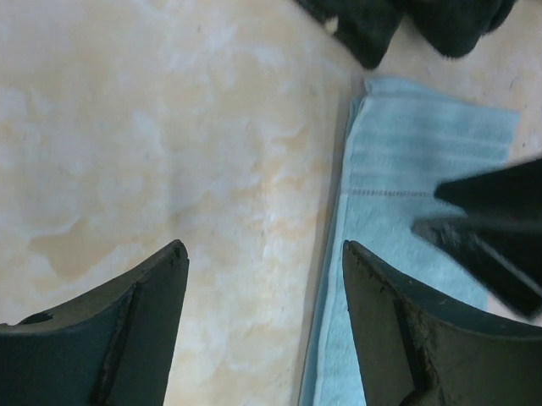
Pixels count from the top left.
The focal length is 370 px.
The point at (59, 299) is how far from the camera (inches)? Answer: Approx. 7.6 inches
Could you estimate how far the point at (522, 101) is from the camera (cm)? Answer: Approx. 33.1 centimetres
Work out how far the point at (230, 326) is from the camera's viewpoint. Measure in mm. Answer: Approx. 233 millimetres
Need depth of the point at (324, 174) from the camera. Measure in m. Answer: Approx. 0.254 metres
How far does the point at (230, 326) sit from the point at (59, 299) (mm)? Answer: Approx. 100 millimetres
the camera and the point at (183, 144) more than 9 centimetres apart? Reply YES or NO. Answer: YES
